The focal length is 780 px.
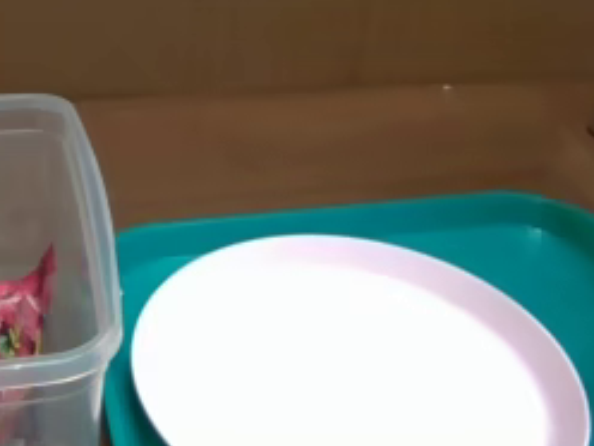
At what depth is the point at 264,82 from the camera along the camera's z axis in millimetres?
645

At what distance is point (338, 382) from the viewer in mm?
350

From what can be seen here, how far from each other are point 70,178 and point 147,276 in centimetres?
12.6

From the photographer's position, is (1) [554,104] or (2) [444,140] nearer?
(2) [444,140]

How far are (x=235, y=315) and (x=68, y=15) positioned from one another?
1.019ft

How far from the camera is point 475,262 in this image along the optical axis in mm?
454

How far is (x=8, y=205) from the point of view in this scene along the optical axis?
13.83 inches

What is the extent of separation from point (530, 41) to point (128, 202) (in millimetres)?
411

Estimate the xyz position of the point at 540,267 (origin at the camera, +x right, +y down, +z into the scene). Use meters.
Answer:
(0.131, 0.024, 0.458)

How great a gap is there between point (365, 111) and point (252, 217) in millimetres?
229

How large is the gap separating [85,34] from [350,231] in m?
0.268

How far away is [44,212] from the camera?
1.175ft

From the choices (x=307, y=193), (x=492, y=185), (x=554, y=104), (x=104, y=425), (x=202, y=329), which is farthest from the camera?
(x=554, y=104)

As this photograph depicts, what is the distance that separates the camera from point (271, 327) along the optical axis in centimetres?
37.3

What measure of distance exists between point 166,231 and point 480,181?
9.32 inches

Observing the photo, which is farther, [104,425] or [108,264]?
[104,425]

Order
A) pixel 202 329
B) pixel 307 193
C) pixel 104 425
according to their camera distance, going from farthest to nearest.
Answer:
pixel 307 193 > pixel 202 329 > pixel 104 425

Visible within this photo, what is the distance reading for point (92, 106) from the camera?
588mm

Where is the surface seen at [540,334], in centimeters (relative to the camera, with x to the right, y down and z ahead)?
(10.5, 4.9, 37.0)

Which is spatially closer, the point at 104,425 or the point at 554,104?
the point at 104,425

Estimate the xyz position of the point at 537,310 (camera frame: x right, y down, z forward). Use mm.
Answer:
(120, 44, 424)

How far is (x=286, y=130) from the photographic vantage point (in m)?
0.590

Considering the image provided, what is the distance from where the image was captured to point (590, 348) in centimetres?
40.3
